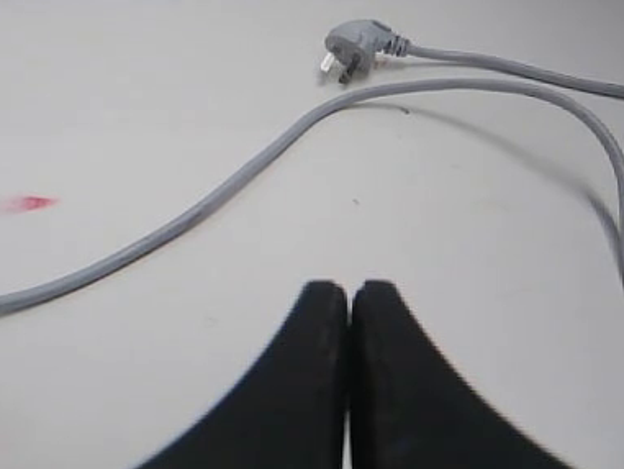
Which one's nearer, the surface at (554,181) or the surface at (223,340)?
The surface at (223,340)
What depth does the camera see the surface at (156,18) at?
0.621m
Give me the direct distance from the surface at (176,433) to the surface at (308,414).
0.270m
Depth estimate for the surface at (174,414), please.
0.345m
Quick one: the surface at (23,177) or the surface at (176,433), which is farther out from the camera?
The surface at (23,177)
